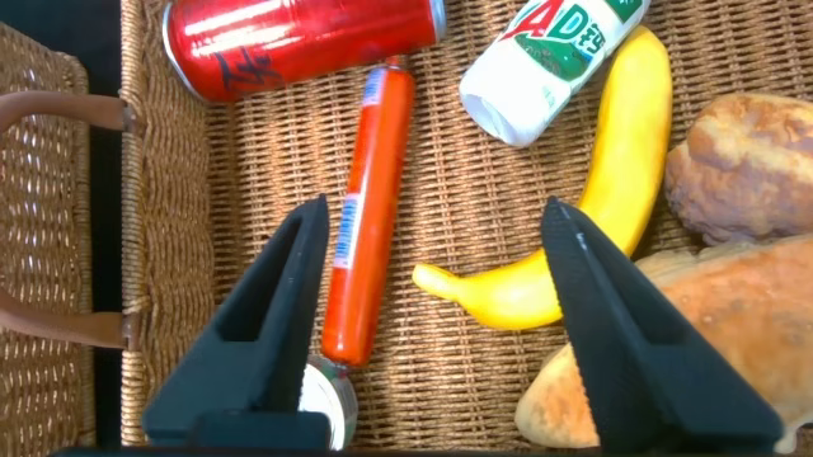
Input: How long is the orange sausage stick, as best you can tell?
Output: 17.2 cm.
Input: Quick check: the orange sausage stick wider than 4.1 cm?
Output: No.
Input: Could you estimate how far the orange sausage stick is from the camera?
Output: 22.3 cm.
